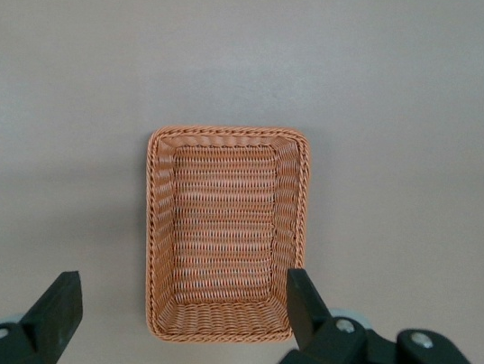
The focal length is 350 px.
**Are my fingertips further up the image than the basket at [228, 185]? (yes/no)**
no

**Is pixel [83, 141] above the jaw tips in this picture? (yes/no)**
yes

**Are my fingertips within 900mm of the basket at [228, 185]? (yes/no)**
yes

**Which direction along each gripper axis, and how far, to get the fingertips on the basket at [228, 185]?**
49mm right, then 48mm down, then 407mm forward

